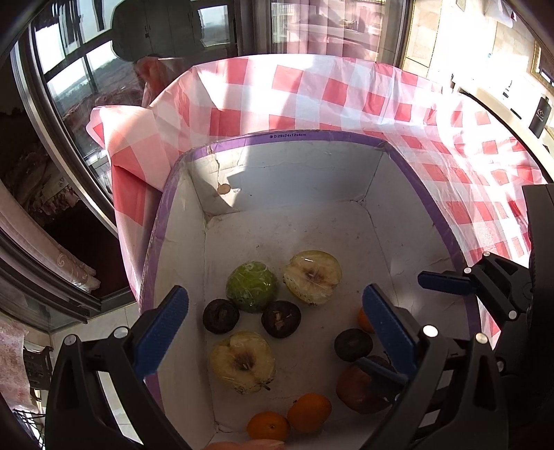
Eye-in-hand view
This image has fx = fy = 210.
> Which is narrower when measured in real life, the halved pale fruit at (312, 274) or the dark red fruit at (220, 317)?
The dark red fruit.
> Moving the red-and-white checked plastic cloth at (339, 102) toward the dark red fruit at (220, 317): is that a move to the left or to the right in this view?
Left.
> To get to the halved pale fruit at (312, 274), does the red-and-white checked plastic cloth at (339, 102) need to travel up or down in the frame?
Down.
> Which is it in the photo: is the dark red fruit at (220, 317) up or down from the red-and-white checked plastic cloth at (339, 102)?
Down.
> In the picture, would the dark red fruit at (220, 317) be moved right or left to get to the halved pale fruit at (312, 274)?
Right.
